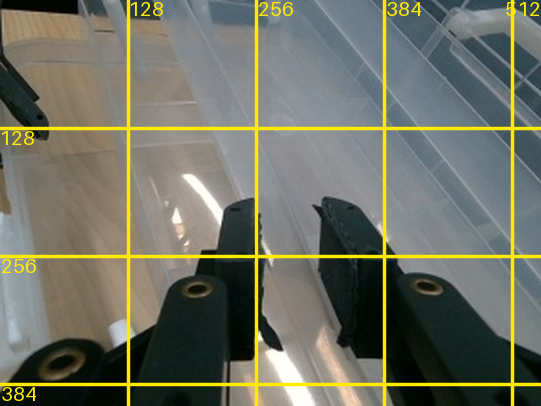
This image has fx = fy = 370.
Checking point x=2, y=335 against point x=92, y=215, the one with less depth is point x=2, y=335.
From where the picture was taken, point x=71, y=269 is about 25.3 centimeters away.
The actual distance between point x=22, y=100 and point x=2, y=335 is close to 12.0 centimeters.
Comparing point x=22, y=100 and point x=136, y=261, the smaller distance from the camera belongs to point x=22, y=100.
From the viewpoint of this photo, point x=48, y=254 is 25.4 centimeters away.
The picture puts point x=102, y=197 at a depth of 29.6 centimeters.
